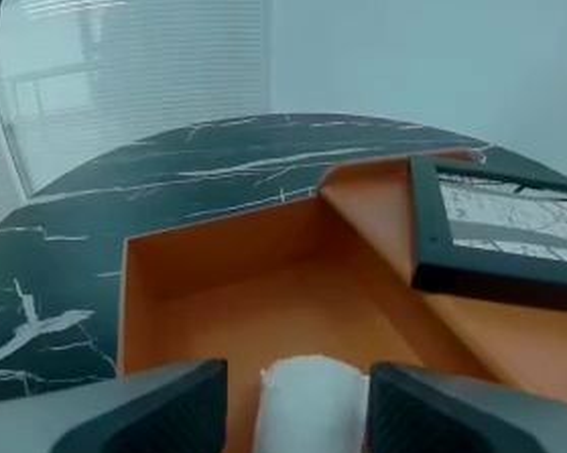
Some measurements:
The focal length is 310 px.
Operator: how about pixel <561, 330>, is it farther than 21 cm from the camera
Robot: nope
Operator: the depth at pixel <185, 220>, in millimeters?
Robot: 296 mm
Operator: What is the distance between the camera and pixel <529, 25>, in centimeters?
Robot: 39.5 cm
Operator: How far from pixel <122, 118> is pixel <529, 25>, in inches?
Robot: 51.0 in
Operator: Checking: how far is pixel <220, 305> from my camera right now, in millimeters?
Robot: 199 mm
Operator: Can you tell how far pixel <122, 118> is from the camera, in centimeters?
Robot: 109.9 cm
